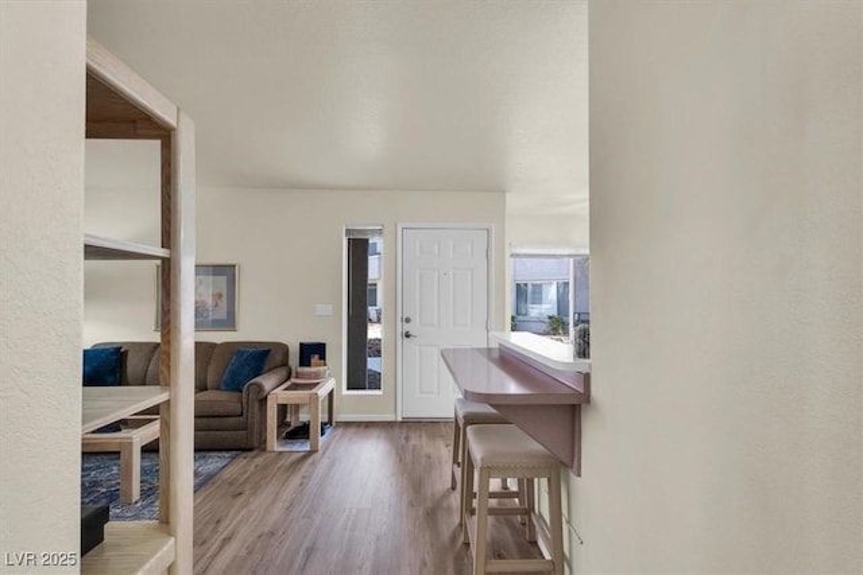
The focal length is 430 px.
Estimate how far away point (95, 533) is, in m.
0.99
